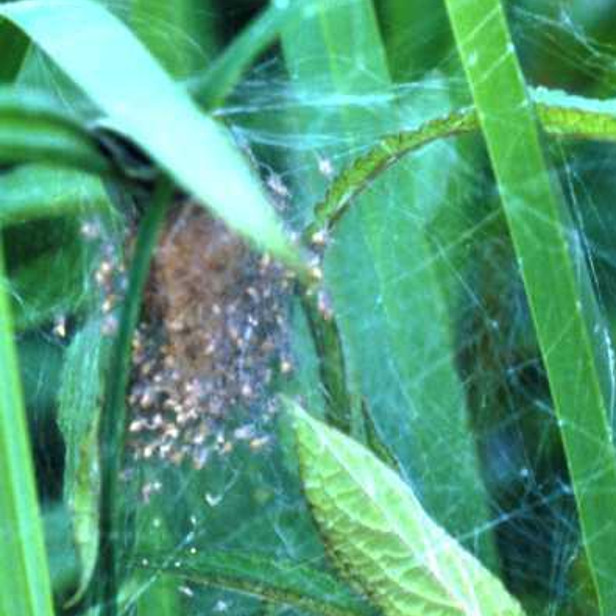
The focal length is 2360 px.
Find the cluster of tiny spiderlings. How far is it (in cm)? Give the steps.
Pixel: (205, 340)
Edge pixels: (198, 465), (208, 212)
Size in pixels = √((208 - 198)² + (465 - 212)²) = 253 px
Physical size ≈ 3.5 cm
Depth = focal length × physical size / size in pixels = 2360 × 3.5 / 253 = 32.6 cm
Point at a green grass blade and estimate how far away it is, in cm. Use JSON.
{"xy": [569, 375], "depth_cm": 31.8}
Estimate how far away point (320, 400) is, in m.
0.32
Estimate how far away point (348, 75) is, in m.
0.34
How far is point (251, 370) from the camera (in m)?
0.33
